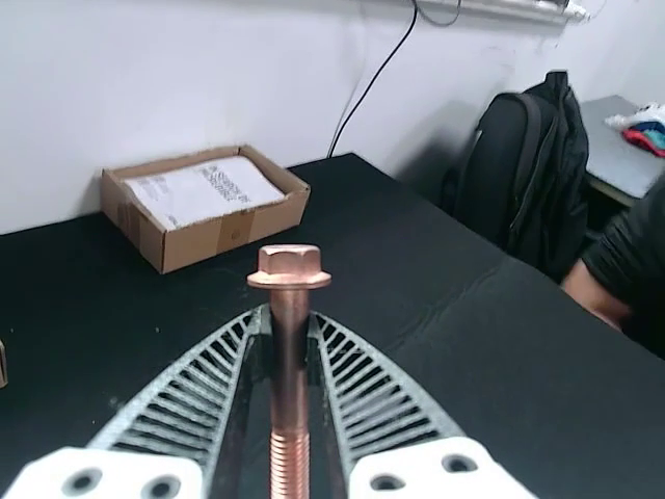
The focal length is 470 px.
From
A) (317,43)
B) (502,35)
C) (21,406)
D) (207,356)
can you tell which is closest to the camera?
(207,356)

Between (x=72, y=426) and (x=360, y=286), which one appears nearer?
(x=72, y=426)

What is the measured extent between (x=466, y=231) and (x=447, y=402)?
1.138 feet

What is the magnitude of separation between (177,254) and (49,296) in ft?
0.375

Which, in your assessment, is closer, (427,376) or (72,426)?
(72,426)

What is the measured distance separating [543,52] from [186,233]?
3.536 feet

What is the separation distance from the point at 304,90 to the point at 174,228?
0.331m

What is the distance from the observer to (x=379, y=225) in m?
0.657

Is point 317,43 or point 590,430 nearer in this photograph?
point 590,430

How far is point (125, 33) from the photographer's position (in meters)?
0.453

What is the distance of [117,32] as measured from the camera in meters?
0.447

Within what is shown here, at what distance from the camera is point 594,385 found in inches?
20.11

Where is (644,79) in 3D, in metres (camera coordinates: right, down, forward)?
(1.150, -0.581, 1.687)

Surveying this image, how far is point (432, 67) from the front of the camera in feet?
2.909

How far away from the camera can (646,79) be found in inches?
66.43

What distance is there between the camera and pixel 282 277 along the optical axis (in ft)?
0.412

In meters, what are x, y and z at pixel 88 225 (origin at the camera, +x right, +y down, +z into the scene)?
(-0.241, -0.017, 0.487)

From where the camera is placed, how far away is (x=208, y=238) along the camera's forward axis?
0.490 m

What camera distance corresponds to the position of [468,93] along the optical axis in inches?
40.26

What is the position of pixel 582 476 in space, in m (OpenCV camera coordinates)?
(0.223, 0.203, 0.407)

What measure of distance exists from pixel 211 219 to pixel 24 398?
0.224 metres

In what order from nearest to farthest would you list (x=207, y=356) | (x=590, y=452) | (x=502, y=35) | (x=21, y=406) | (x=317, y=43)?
1. (x=207, y=356)
2. (x=21, y=406)
3. (x=590, y=452)
4. (x=317, y=43)
5. (x=502, y=35)

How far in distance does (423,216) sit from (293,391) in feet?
2.011
